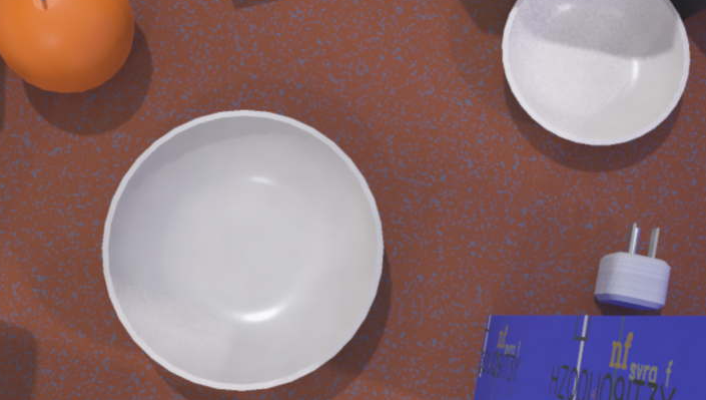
1. Has the bowl located at (596, 54) got more than 200 mm of space between it and the camera? Return a boolean.
True
2. Check whether the distance from the camera to the plug located at (633, 276) exceeds 1000 mm. Return a boolean.
False
3. Find the distance between the spot at (329, 293) and the camera. (in millimetres) Tell me briefly.
Approximately 457 mm.
4. How much distance separates the camera from the spot at (220, 159) (millimetres)? Tell me briefly.
462 mm, roughly.
5. Where along the depth axis is the spot at (227, 337), counting from the camera (millimetres)? Tell me briefly.
Estimated at 453 mm.
6. Find the depth of the spot at (10, 77). (in millimetres) Tell me briefly.
I'd estimate 477 mm.
7. How far would I have to move to get from the plug located at (633, 276) to the bowl located at (596, 54) in a straight line (millimetres)? Tell me briefly.
It's about 134 mm.
